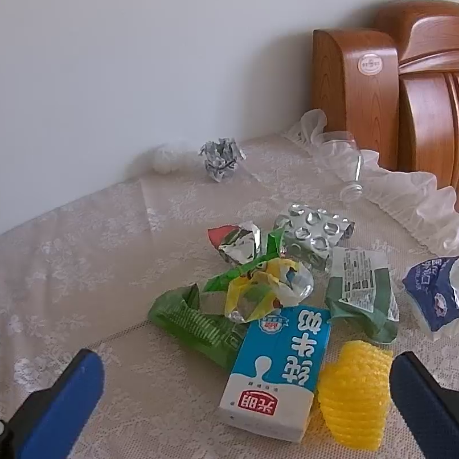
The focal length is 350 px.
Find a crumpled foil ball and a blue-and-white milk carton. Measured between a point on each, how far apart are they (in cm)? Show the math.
Crumpled foil ball: pixel (221, 159), depth ≈ 48.3 cm
Blue-and-white milk carton: pixel (278, 375), depth ≈ 24.6 cm
Offset in the image plane ≈ 23.5 cm
Depth offset = 48.3 - 24.6 = 23.7 cm
Straight-line distance = √(offset in the image plane² + depth offset²) = √(23.5² + 23.7²) = 33.4 cm
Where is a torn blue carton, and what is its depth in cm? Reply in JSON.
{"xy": [443, 292], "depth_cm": 27.7}
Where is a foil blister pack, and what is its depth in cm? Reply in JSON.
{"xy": [312, 230], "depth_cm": 36.1}
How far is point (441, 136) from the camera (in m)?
0.596
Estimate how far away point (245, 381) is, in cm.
24.4
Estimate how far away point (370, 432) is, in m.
0.208
